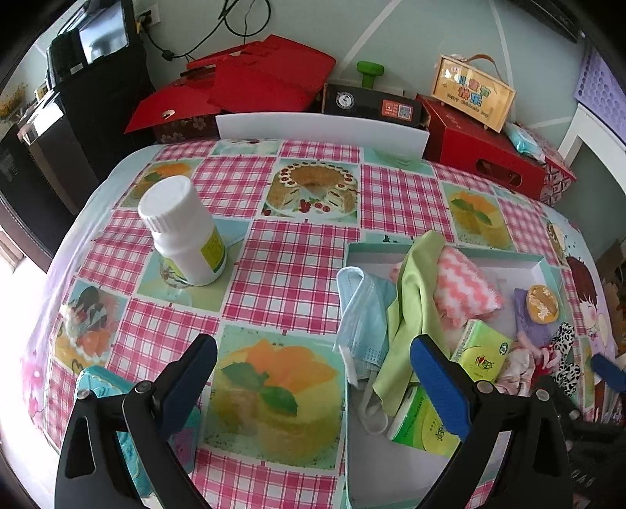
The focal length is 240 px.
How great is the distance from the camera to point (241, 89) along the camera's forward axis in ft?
1.086

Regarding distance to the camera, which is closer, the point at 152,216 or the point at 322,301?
the point at 152,216

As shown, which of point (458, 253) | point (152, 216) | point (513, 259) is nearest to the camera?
point (152, 216)

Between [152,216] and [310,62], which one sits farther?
[310,62]

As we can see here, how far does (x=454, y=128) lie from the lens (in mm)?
358

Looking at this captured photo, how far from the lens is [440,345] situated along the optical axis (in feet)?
0.527

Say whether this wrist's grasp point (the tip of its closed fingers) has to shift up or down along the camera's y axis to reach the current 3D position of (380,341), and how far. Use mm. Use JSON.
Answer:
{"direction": "down", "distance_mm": 20}

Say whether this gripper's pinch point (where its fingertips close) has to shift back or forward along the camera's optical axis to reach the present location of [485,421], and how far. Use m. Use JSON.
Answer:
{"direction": "back", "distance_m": 0.083}

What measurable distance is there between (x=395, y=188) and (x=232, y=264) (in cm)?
22.9

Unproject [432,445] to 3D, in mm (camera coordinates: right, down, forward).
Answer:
(90, 131, 126)

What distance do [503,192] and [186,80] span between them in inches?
29.62

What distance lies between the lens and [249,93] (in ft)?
1.105

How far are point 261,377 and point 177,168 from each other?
0.339 m

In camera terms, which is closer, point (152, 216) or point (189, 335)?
point (152, 216)

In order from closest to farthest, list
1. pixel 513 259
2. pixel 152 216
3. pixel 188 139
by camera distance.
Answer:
pixel 152 216
pixel 513 259
pixel 188 139

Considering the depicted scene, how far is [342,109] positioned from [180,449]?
480 millimetres

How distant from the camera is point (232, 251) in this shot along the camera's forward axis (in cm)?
24.6

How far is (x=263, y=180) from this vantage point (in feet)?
0.989

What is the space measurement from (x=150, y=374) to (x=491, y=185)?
0.562 meters

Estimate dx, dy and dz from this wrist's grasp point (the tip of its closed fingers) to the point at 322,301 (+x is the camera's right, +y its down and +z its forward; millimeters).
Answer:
(10, -6, 85)

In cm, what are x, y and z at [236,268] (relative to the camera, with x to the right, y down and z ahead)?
(-7.6, -0.1, 23.5)

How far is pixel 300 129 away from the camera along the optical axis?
0.377m

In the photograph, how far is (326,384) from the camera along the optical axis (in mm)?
178

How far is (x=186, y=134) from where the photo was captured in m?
0.517

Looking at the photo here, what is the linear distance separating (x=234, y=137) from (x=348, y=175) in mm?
262

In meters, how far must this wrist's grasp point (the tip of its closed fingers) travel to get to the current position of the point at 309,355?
0.070

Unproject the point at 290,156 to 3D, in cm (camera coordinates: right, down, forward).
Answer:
(-3.2, -16.6, 32.6)
